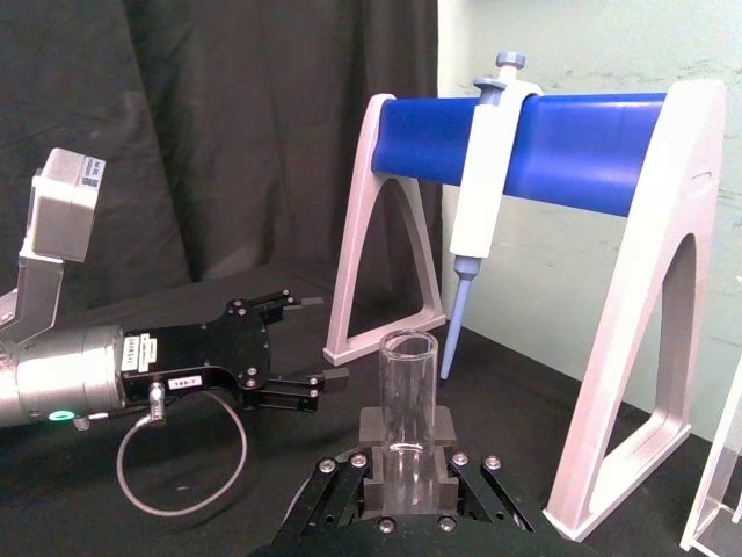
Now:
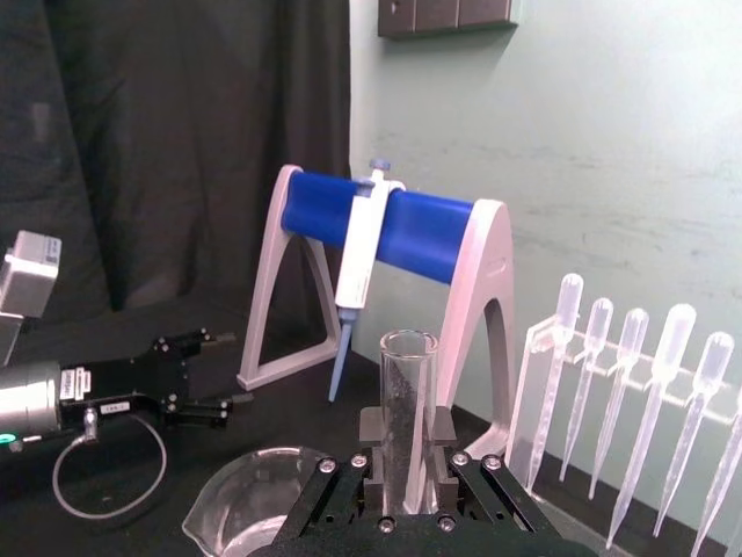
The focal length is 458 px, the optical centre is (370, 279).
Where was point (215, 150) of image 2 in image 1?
[290, 104]
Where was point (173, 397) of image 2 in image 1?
[252, 371]
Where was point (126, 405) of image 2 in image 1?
[198, 379]
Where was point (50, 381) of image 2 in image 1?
[108, 348]
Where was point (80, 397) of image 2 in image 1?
[144, 368]
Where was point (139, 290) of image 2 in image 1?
[217, 260]
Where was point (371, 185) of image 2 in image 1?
[501, 87]
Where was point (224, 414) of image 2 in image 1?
[314, 393]
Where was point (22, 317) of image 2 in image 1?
[61, 261]
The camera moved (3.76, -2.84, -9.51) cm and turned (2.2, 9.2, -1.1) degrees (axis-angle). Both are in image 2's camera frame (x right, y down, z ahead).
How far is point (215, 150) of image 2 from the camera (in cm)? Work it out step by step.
Same point in image 1: (290, 104)
Lens distortion: small
Without the rotation = (290, 104) rotated by (-2.2, -9.2, 1.1) degrees = (216, 115)
Disparity in y = 115 - 150 = -35 px
Pixels from centre = 115 - 279 = -164 px
Depth = (focal length · move down - pixels from centre · move ahead) / disparity = (458 · (-2.84) - (-164) · (-9.51)) / (-35) = (-1300.72 - 1559.64) / (-35) = -2860.36 / (-35) = 81.7 cm
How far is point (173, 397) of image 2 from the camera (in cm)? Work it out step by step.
Same point in image 1: (252, 371)
Lens distortion: small
Without the rotation = (252, 371) rotated by (-2.2, -9.2, 1.1) degrees = (166, 392)
Disparity in x = 166 - 173 = -7 px, too small to triangulate
Depth by eye ≈ 38.8 cm
